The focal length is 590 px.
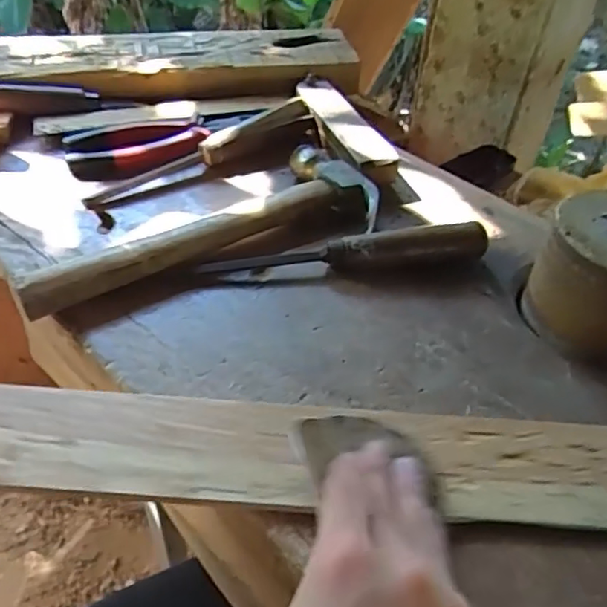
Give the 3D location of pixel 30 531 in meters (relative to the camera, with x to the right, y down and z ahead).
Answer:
(-0.488, 0.408, 1.067)

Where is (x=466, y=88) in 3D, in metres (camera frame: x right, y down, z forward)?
(0.214, -0.283, 0.781)

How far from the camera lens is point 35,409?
33.4 cm

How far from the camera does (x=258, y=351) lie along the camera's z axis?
39.0 centimetres

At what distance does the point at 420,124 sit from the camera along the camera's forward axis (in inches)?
33.66

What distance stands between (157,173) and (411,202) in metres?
0.228

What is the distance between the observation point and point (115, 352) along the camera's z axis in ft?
1.252

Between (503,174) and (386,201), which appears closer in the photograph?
(386,201)

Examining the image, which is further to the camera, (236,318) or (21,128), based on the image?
(21,128)

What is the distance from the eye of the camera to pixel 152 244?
421 millimetres

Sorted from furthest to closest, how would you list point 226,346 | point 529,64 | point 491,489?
point 529,64 → point 226,346 → point 491,489

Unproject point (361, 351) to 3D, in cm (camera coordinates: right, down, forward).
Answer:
(3.8, 3.1, 39.3)

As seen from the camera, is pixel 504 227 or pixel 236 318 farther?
pixel 504 227

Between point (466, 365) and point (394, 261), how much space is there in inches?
3.93

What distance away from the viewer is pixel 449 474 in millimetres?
319

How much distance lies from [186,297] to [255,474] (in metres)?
0.158

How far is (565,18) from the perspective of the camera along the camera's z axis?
68.0cm

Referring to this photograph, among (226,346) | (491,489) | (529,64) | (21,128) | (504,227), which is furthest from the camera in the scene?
(529,64)

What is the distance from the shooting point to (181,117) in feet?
1.951

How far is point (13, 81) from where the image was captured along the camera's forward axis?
1.936ft

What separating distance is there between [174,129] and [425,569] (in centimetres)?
47.0

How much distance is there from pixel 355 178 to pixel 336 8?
1.746 feet

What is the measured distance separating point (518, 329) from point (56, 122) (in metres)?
0.464
